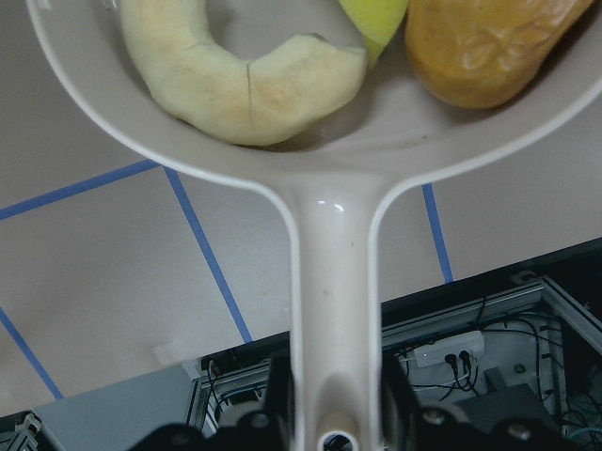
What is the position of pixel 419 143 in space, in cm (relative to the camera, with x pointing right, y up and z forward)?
(5.1, 3.6, 18.9)

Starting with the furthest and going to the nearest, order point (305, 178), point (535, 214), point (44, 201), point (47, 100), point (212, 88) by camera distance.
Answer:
point (535, 214), point (44, 201), point (47, 100), point (212, 88), point (305, 178)

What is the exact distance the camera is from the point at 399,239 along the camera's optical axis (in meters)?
0.461

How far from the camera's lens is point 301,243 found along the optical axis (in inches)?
5.87

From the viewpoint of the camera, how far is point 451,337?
130.6 cm

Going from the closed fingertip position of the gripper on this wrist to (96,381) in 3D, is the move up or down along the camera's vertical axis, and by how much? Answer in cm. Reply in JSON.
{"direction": "down", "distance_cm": 12.3}

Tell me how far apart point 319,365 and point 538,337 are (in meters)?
1.419

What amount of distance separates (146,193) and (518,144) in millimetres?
362

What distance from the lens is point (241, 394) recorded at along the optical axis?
1357mm

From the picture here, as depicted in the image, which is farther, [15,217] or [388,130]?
[15,217]

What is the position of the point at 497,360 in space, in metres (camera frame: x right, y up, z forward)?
(0.610, -0.418, 1.365)

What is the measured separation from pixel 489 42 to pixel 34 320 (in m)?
0.506

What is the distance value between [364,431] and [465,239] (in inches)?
14.42

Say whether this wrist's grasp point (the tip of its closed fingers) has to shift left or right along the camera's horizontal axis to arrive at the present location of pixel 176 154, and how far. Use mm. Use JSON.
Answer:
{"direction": "left", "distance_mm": 57}

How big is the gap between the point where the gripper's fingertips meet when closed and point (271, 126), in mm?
110

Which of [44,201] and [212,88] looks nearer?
[212,88]

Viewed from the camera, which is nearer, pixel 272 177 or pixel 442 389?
pixel 272 177

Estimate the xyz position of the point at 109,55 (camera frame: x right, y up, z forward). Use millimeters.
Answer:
(-79, 71, 180)

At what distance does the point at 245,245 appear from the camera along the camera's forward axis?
17.95 inches

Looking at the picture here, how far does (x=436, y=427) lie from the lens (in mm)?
109

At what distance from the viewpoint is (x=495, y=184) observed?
1.457ft

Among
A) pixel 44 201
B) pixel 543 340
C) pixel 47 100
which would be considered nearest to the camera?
pixel 47 100

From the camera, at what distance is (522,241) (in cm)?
47.0

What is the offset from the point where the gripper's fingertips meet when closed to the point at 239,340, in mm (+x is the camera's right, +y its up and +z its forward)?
(-84, -72, 338)

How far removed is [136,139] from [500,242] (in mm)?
420

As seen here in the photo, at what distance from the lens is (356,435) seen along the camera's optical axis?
0.443 ft

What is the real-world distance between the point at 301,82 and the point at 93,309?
39.2 cm
